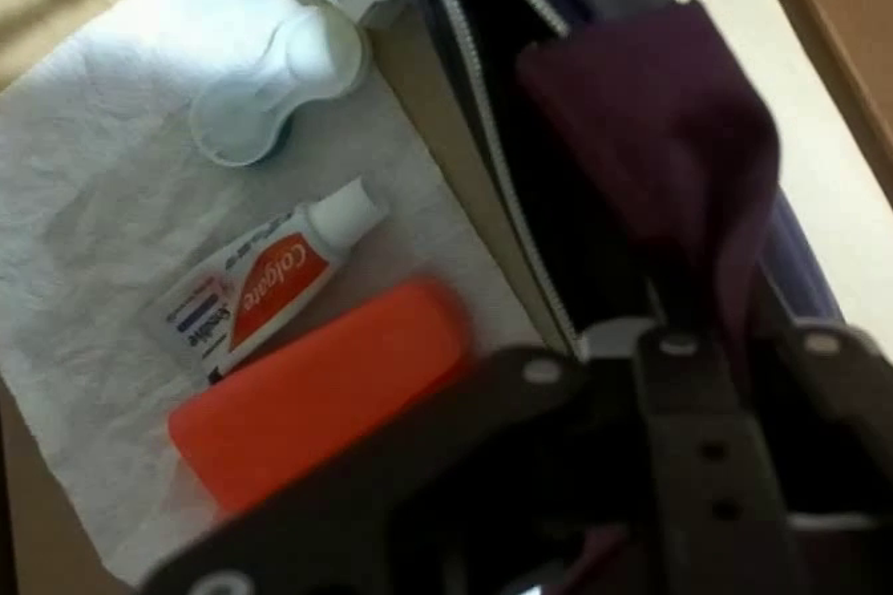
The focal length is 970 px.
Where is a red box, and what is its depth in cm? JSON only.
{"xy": [322, 392], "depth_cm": 32.2}
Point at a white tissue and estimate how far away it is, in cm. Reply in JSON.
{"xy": [84, 266], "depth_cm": 34.5}
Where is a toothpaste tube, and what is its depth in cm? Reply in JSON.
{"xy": [269, 279], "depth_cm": 32.2}
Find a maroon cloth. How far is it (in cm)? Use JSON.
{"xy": [661, 113], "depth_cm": 15.1}
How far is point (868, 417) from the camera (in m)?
0.112
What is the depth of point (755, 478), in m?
0.095
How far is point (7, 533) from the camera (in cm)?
36.4
